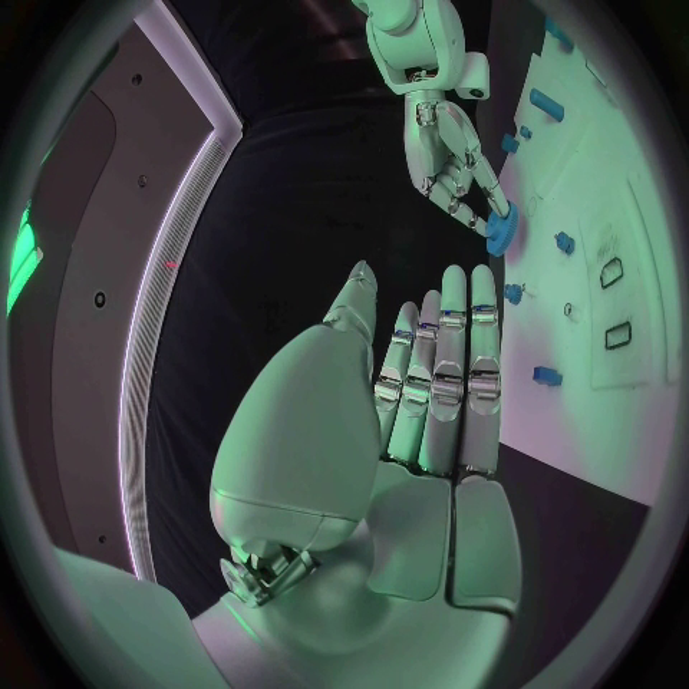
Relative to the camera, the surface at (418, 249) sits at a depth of 60.8 cm.
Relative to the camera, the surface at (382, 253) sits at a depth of 63.3 cm.
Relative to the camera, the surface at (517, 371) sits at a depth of 19.7 cm.
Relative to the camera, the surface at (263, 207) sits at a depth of 81.2 cm.
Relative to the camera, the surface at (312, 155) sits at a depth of 80.7 cm.
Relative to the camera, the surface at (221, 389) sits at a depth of 69.6 cm.
